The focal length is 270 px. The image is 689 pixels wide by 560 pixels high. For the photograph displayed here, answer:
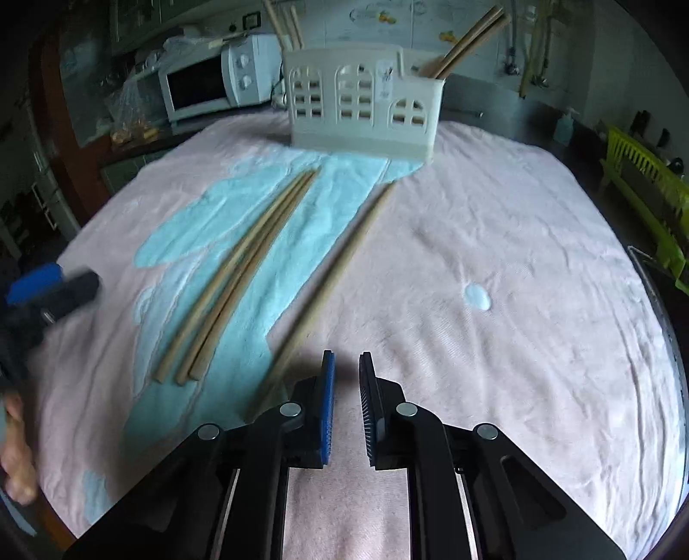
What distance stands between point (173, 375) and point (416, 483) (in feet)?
0.467

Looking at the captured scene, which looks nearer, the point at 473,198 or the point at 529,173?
the point at 473,198

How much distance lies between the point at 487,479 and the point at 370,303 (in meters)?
0.121

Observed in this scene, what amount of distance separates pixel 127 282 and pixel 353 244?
197mm

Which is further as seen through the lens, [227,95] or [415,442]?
[227,95]

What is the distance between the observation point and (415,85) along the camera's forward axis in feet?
0.701

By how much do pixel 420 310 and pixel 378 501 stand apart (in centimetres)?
10.8

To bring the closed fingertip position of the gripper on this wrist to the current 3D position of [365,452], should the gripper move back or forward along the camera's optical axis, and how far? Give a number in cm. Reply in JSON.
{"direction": "back", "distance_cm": 2.3}

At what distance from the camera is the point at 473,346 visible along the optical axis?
0.450ft

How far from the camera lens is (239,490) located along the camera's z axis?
0.045 m

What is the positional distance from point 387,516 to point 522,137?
83.6cm

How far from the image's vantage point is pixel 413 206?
0.221 meters

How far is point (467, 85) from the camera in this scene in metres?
0.684

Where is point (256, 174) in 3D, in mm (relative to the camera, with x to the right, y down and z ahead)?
(-100, -136, 271)

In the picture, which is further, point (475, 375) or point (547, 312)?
point (547, 312)

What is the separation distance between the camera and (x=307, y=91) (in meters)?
0.250

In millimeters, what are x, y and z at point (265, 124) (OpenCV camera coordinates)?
(-150, -324, 420)

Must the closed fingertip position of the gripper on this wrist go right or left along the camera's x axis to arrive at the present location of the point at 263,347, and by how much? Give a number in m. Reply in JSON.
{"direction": "left", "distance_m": 0.046}

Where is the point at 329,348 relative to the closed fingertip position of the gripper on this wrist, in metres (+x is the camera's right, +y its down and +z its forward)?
(-0.008, -0.007, 0.012)

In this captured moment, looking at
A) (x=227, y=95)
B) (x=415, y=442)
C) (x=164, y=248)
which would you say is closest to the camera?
(x=415, y=442)

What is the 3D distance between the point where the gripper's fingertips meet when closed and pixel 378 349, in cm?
2.2

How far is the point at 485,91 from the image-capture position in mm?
677

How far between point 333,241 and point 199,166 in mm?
270

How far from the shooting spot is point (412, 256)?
0.182 meters

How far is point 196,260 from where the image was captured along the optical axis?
18.8cm

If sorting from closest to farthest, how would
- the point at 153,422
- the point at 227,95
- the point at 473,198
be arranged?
1. the point at 153,422
2. the point at 473,198
3. the point at 227,95

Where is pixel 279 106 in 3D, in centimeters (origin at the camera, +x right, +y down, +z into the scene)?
(-18.7, -54.4, 61.9)
